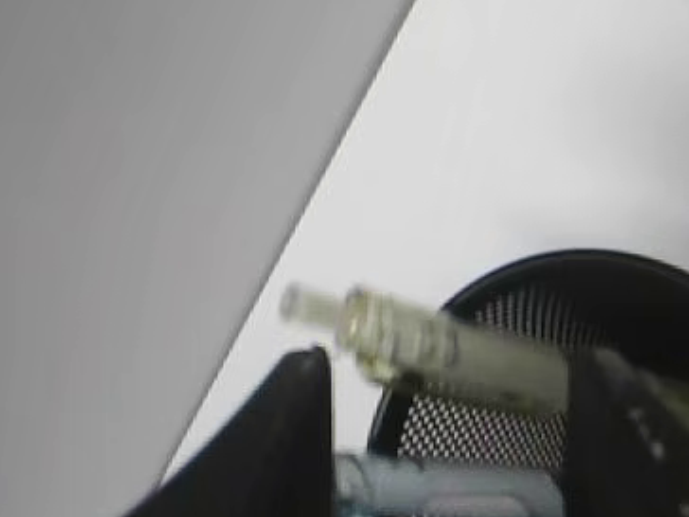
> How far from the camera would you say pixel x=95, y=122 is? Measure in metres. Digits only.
0.246
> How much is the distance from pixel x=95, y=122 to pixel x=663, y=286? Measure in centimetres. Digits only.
15.4
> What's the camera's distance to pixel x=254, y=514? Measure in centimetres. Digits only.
8.4
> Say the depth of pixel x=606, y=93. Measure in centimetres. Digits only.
27.1
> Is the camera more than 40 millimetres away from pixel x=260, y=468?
yep
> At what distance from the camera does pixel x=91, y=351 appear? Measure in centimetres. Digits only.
28.0
